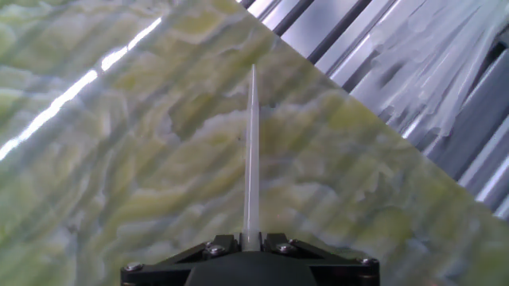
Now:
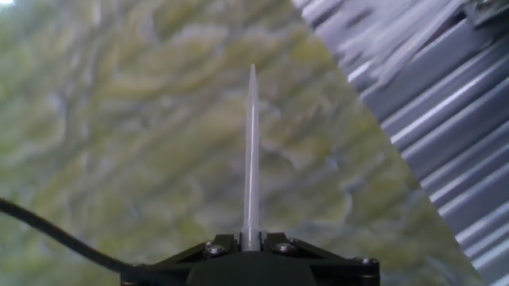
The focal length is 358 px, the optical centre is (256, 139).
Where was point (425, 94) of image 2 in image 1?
[496, 137]
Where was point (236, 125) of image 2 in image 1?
[287, 220]
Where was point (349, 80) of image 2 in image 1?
[405, 139]
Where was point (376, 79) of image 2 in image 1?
[436, 133]
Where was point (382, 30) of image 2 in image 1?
[422, 80]
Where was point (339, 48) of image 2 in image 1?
[382, 107]
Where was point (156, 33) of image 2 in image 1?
[175, 133]
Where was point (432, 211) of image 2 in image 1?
out of view
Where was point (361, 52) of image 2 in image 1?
[408, 108]
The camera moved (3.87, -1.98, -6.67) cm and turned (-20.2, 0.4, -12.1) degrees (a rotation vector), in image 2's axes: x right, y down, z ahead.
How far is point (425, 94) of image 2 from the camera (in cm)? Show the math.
In image 1: (496, 137)
Lens distortion: small
Without the rotation = (496, 137) rotated by (20.2, -0.4, 12.1) degrees = (511, 61)
Parallax in x = 511 - 425 = 86 px
Pixels from centre = 511 - 256 = 255 px
Depth = (focal length * move right - pixels from centre * move ahead) / parallax = (358 * 3.87 - 255 * (-6.67)) / 86 = (1385.46 - (-1700.85)) / 86 = 3086.31 / 86 = 35.9 cm
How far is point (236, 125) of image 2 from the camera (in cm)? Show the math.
In image 1: (287, 220)
Lens distortion: small
Without the rotation = (287, 220) rotated by (20.2, -0.4, 12.1) degrees = (280, 97)
Parallax in x = 280 - 236 = 44 px
Pixels from centre = 280 - 256 = 24 px
Depth = (focal length * move right - pixels from centre * move ahead) / parallax = (358 * 3.87 - 24 * (-6.67)) / 44 = (1385.46 - (-160.08)) / 44 = 1545.54 / 44 = 35.1 cm
